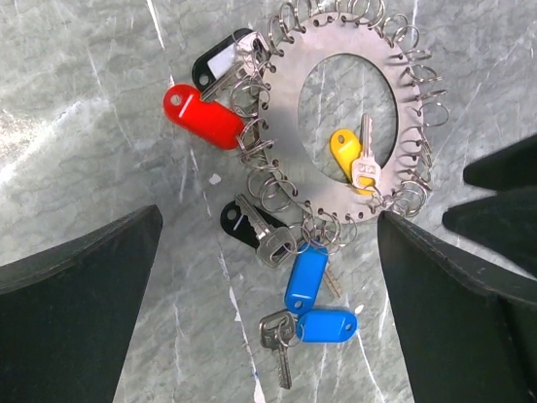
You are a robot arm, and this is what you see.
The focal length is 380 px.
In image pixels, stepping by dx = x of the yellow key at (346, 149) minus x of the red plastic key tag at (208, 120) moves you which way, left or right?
right
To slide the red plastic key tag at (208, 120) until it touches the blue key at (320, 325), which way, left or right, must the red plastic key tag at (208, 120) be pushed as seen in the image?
right
